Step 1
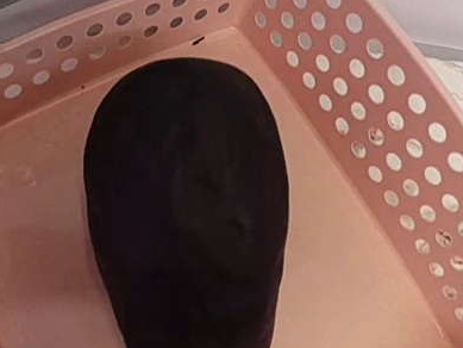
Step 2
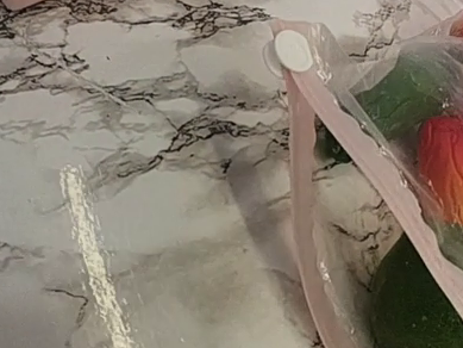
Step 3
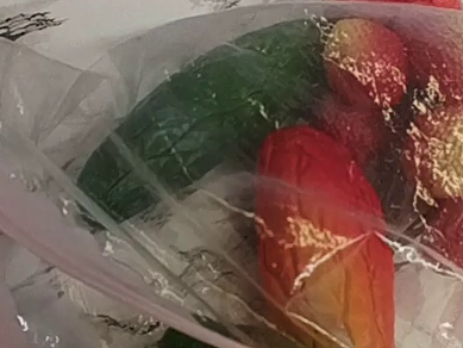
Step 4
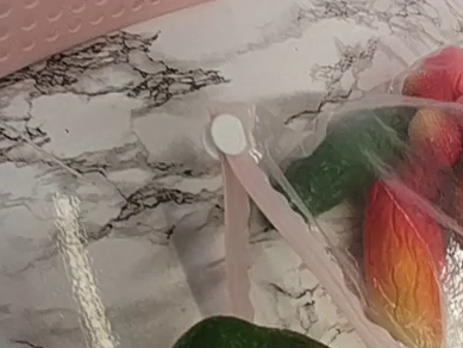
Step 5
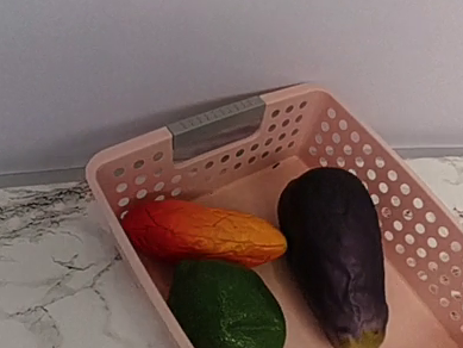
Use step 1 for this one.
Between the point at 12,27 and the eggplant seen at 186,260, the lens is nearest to the eggplant seen at 186,260.
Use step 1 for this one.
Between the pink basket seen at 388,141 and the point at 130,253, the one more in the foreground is the point at 130,253.
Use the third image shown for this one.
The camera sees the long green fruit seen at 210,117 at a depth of 13.8 centimeters.
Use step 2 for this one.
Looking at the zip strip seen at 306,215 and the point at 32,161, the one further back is the zip strip seen at 306,215.
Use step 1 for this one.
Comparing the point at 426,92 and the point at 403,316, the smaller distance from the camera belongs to the point at 426,92.
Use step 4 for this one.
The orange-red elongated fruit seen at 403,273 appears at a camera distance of 19.8 centimeters.
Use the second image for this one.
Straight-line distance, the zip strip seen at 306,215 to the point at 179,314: 7.2 centimeters.
